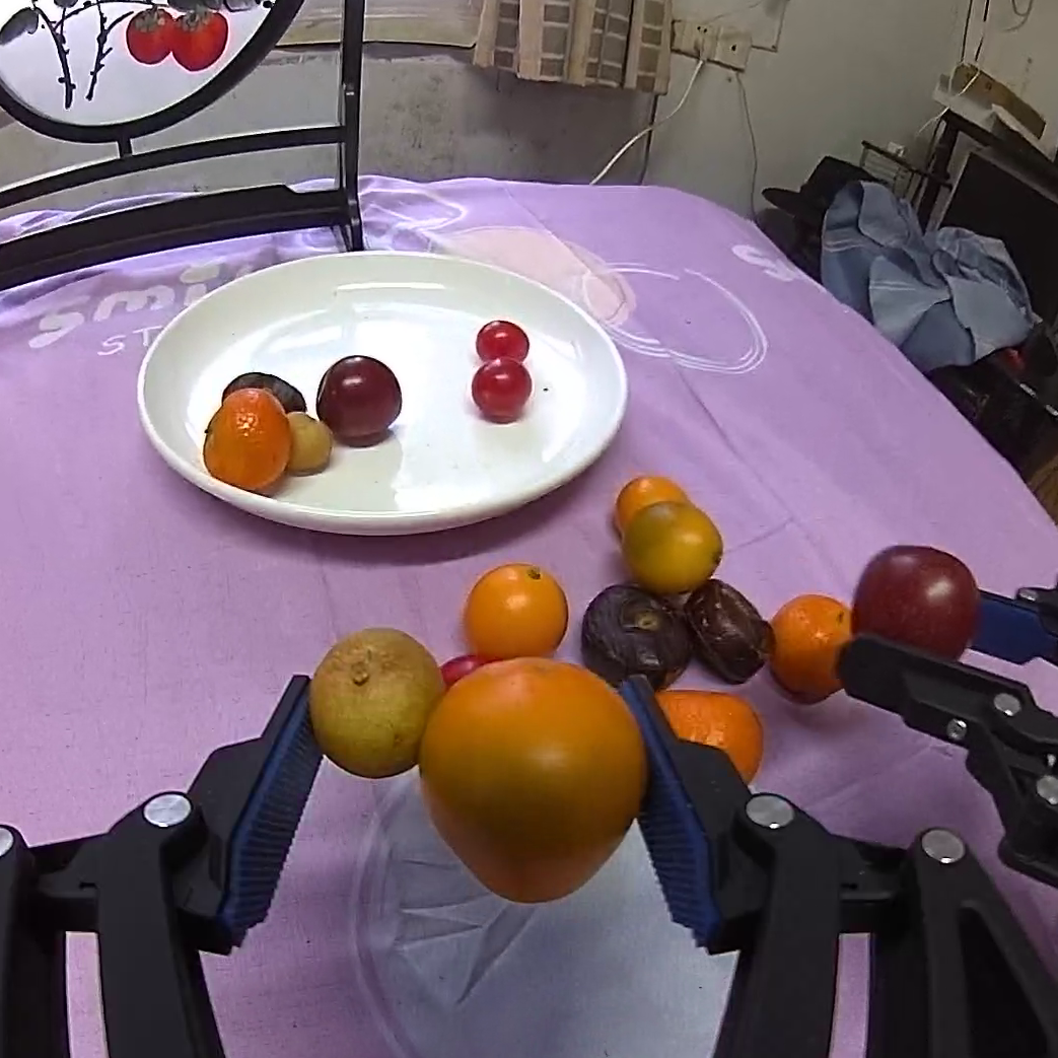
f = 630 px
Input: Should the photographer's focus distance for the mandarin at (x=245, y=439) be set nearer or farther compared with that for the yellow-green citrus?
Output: Farther
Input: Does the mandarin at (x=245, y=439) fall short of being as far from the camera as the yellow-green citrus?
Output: No
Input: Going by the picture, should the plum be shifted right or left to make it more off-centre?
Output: Left
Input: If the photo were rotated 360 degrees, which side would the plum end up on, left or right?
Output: Left
